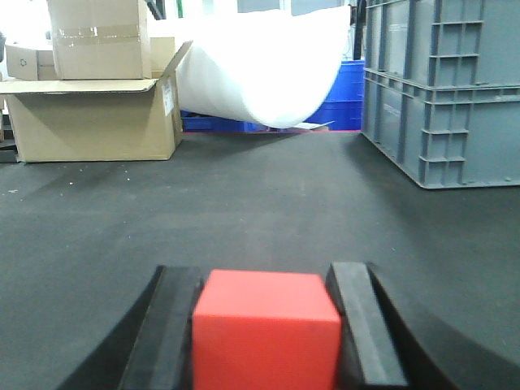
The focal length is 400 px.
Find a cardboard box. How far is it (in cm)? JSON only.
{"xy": [100, 36], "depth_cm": 107.5}
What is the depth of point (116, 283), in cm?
61.3
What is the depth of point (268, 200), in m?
0.89
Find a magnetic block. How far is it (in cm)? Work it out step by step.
Pixel: (268, 327)
Opposite edges: (193, 329), (340, 329)
Size in pixels = 340 - 193 = 147 px
Actual size ≈ 3.2 cm
Distance from the camera = focal length · actual size / size in pixels = 400 · 3.2 / 147 = 8.7 cm
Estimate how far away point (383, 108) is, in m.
1.17
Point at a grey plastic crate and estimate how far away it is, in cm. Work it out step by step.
Pixel: (452, 138)
Opposite edges: (436, 188), (446, 90)
Size in pixels = √((446 - 436)² + (188 - 90)²) = 99 px
Actual size ≈ 21.2 cm
Distance from the camera = focal length · actual size / size in pixels = 400 · 21.2 / 99 = 85.7 cm
